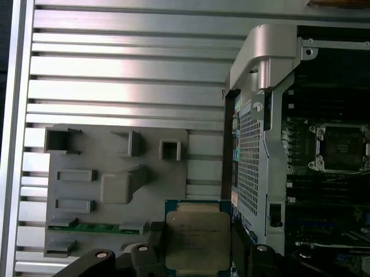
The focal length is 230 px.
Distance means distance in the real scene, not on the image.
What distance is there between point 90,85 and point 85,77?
1.6 centimetres

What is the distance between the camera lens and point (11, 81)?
1.232ft

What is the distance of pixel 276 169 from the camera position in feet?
0.64

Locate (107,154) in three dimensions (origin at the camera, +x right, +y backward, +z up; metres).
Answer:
(-0.121, -0.362, -0.021)

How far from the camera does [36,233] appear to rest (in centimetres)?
36.4

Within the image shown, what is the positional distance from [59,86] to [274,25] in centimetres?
33.4

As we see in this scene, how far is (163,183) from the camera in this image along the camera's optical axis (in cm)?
36.0

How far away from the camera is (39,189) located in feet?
1.21

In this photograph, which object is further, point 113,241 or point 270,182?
point 113,241

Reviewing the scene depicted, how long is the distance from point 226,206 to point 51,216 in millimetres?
319

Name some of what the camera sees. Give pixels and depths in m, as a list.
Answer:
- pale grey fixture (110, 191): 0.221 m
- silver slatted desk (127, 69): 0.376 m

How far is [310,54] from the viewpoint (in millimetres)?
203

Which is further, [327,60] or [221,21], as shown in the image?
[221,21]

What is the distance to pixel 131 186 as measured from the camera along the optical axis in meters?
0.23

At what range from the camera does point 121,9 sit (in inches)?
15.04

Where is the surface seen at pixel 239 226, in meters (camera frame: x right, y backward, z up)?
(0.035, -0.143, -0.054)

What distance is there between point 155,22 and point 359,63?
29.6 centimetres

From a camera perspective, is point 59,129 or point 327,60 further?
point 59,129
